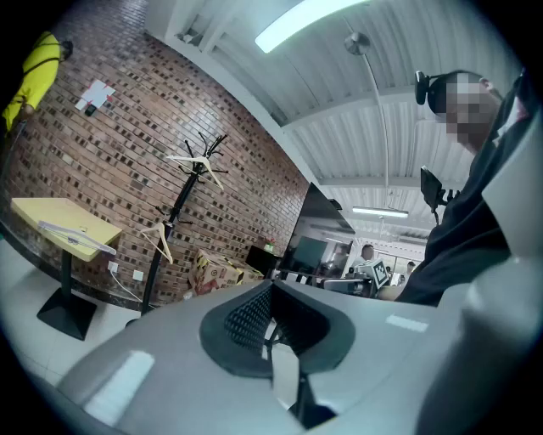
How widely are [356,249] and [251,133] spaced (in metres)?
5.446

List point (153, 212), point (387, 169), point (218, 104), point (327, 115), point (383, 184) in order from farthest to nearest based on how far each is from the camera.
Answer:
point (383, 184)
point (387, 169)
point (327, 115)
point (218, 104)
point (153, 212)

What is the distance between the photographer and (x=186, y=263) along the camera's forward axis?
1.075 metres

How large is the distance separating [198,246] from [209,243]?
12.5 cm

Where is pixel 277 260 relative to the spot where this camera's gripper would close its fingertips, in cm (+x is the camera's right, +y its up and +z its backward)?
(5.5, -42.3, -124.6)

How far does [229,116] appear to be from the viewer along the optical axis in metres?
1.179

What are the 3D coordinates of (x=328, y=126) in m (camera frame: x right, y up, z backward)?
(0.849, 1.341, -1.565)

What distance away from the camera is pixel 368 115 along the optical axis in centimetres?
113.4

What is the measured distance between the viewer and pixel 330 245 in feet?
4.200

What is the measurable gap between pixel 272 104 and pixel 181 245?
2.200 m

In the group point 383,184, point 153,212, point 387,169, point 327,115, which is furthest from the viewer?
point 383,184

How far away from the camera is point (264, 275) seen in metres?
1.282

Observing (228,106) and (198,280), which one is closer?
(198,280)

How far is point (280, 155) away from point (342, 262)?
70.46 inches

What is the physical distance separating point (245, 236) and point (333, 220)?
3.362 feet

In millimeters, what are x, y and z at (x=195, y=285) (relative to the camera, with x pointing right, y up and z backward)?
(-626, -572, -896)

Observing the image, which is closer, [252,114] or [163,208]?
[163,208]

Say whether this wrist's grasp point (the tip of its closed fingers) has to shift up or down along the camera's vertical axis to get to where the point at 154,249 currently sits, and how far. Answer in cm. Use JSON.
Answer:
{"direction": "down", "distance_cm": 22.9}

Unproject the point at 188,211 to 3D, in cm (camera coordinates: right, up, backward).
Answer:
(-75.8, 4.6, -106.0)

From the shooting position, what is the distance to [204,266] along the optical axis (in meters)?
0.913

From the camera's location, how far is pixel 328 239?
1236 millimetres

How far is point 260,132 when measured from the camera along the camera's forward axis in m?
1.491

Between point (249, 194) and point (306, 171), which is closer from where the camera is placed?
point (249, 194)

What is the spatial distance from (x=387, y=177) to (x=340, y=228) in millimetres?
1301

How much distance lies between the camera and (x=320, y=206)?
1.069 m

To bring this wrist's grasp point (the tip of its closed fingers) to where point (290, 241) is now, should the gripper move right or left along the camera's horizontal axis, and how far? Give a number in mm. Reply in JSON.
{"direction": "right", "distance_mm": 129}

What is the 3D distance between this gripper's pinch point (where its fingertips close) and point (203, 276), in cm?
99.9
